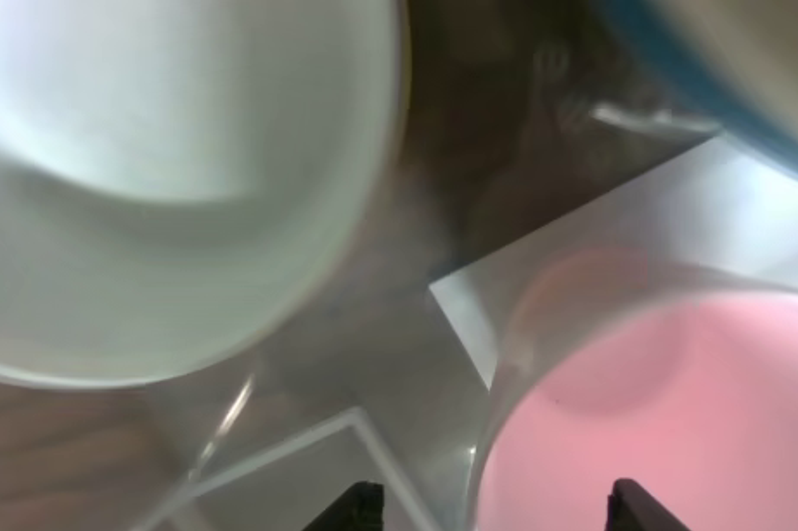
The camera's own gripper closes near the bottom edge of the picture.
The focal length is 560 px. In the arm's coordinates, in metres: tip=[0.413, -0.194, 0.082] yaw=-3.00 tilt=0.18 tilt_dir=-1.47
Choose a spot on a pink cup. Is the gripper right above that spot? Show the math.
Pink cup: at (695, 381)
Going straight down, the gripper lands at: (477, 349)
Error right in the image: about 0.066 m
Error up in the image: about -0.006 m
Image right, in the arm's axes = (cos(yaw), sin(yaw)) = (cos(-3.00), sin(-3.00)) = (-0.990, -0.141)
Image up, in the arm's axes = (-sin(yaw), cos(yaw)) = (0.141, -0.990)
Move = error right * image right + error up * image up = 0.066 * (-0.990, -0.141) + (-0.006) * (0.141, -0.990) = (-0.066, -0.003) m
Target = tip + move = (0.413, -0.194) + (-0.066, -0.003) = (0.347, -0.197) m
Length of the move = sqrt((-0.066)^2 + (-0.003)^2) = 0.066 m
Lined up (within 0.02 m)? 0.066 >= 0.02, so no
